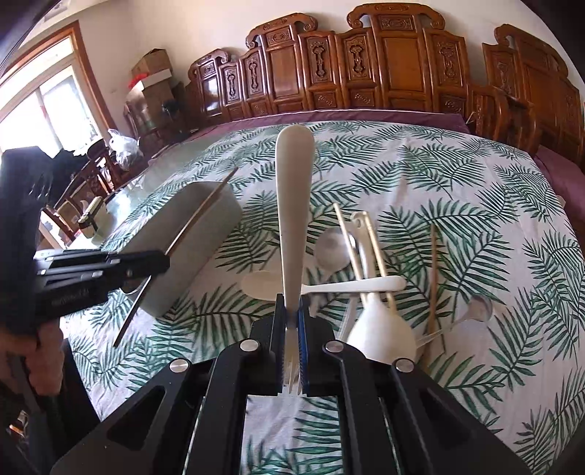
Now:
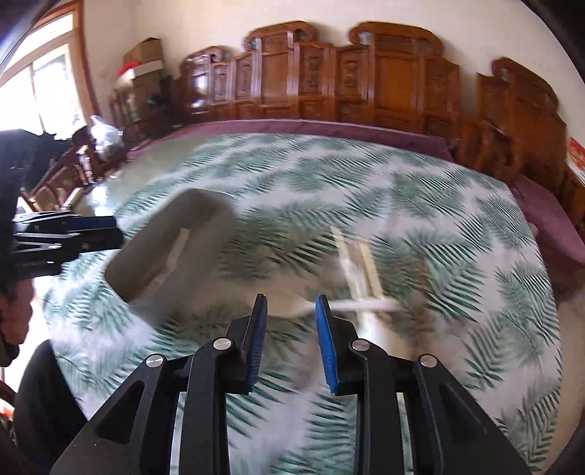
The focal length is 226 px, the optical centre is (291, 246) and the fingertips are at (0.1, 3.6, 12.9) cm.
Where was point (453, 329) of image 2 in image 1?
[474, 313]
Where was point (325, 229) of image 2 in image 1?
[329, 209]
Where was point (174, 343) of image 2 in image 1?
[171, 332]
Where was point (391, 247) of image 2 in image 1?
[400, 221]
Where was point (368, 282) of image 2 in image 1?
[371, 260]
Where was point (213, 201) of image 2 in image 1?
[214, 191]
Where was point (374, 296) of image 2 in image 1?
[379, 275]
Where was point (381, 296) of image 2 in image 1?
[385, 276]
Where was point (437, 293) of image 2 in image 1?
[455, 271]
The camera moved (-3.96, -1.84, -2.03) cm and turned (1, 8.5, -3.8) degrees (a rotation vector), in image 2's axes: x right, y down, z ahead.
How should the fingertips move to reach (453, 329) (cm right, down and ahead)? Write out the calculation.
Same point in image 1: (474, 313)
Lens distortion: noticeable, but triangulation still works here
Corrected for the turn = (474, 313) rotated by (-1, -8.5, 3.8) degrees = (421, 320)
Shift in x = 421 - 453 = -32 px
Pixels from centre = 421 - 291 = 130 px
Depth = (focal length * move right - pixels from centre * move ahead) / shift = (226 * (-3.96) - 130 * (-2.03)) / (-32) = (-894.96 - (-263.9)) / (-32) = -631.06 / (-32) = 19.7 cm
Right of the camera ~ 18.6 cm
Down from the camera ~ 9.6 cm
Offset = (right, down, depth) - fingertips = (18.6, 9.6, 19.7) - (0.1, 3.6, 12.9) = (18.5, 6.0, 6.8) cm
Is that point where the fingertips would close? no
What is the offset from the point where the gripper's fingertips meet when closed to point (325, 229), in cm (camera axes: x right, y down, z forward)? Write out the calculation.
Same point in image 1: (329, 209)
Lens distortion: small
Corrected for the turn = (329, 209) rotated by (-1, -8.5, 3.8) degrees = (297, 215)
Shift in x = 297 - 325 = -28 px
Pixels from centre = 297 - 291 = 6 px
Depth = (focal length * move right - pixels from centre * move ahead) / shift = (226 * (-3.96) - 6 * (-2.03)) / (-28) = (-894.96 - (-12.18)) / (-28) = -882.78 / (-28) = 31.5 cm
Right of the camera = (x - centre x) * depth / focal length = (325 - 291) * 31.5 / 226 = 4.7 cm
Down from the camera = (y - centre y) * depth / focal length = (229 - 246) * 31.5 / 226 = -2.4 cm
Offset = (right, down, depth) - fingertips = (4.7, -2.4, 31.5) - (0.1, 3.6, 12.9) = (4.6, -6.0, 18.6) cm
Is that point where the fingertips would close? no
